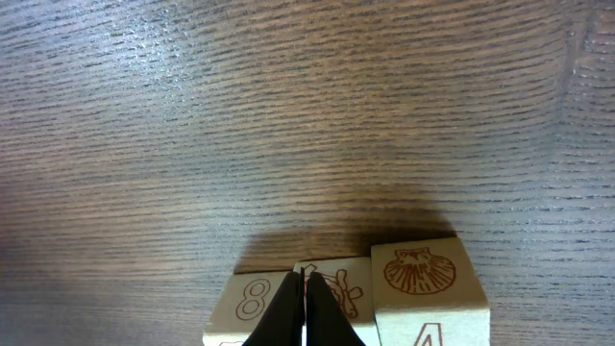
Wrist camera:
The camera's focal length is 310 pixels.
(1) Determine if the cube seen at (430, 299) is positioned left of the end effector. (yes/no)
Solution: No
